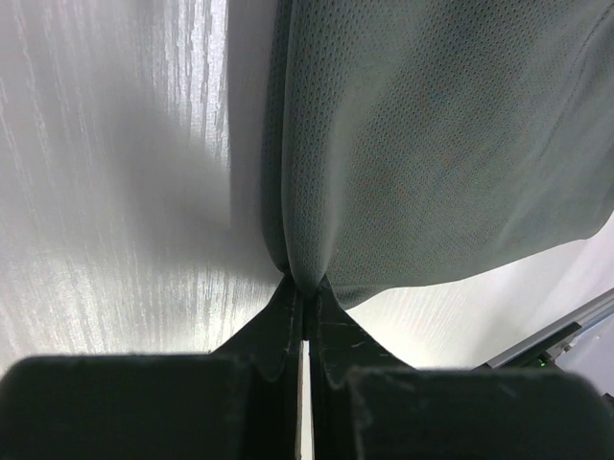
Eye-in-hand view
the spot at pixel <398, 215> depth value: 0.157 m.
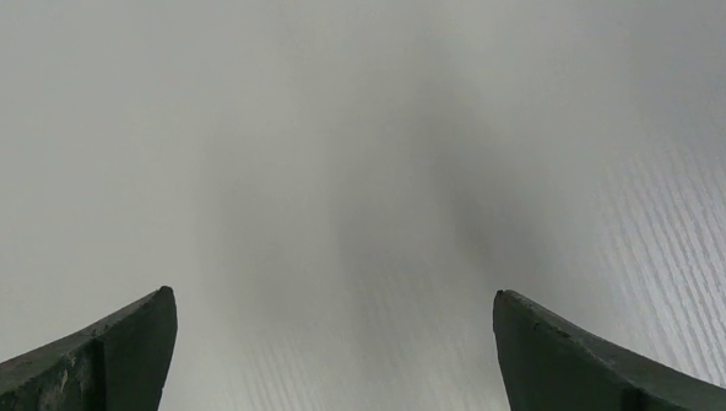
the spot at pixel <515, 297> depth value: 0.137 m.
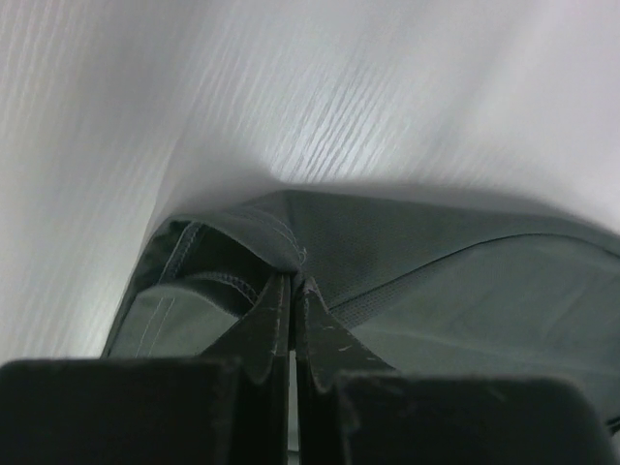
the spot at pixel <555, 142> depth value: 0.208 m.
